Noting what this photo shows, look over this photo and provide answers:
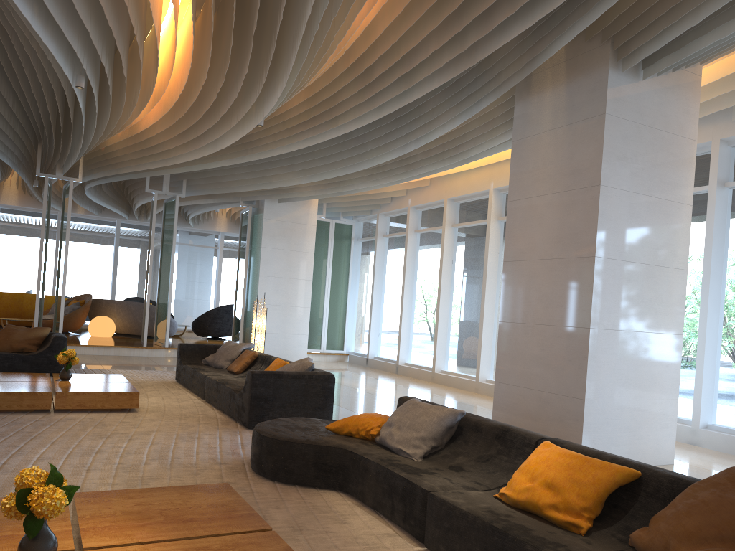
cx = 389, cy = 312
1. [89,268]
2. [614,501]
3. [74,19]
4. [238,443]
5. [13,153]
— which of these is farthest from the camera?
[89,268]

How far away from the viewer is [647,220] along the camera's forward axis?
5837 mm

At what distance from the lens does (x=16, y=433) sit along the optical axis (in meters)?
5.36

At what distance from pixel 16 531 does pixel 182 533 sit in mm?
668

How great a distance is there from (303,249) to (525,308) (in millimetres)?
8865

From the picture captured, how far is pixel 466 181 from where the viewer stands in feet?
37.9

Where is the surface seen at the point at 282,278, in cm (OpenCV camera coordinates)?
(-238, -76, 1417)

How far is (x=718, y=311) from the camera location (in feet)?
24.0

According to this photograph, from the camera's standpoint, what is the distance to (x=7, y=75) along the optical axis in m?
8.34

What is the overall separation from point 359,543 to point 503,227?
822 cm

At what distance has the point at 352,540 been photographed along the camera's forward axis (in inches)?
135

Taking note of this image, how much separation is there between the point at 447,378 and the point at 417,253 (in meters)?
2.98

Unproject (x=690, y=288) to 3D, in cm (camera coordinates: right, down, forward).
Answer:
(363, -29, 768)

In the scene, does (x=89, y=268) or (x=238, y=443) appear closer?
(x=238, y=443)

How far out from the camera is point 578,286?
5681 millimetres

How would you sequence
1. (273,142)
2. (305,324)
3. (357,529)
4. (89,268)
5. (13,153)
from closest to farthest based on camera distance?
(357,529)
(273,142)
(13,153)
(305,324)
(89,268)

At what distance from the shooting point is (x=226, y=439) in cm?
573

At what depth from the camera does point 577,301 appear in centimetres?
568

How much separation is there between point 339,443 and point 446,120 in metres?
4.62

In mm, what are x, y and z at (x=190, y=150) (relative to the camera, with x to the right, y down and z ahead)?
(-3139, -2556, 10043)

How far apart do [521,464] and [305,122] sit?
6.36 meters

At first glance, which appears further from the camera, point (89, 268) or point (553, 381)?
point (89, 268)

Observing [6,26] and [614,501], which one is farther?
[6,26]
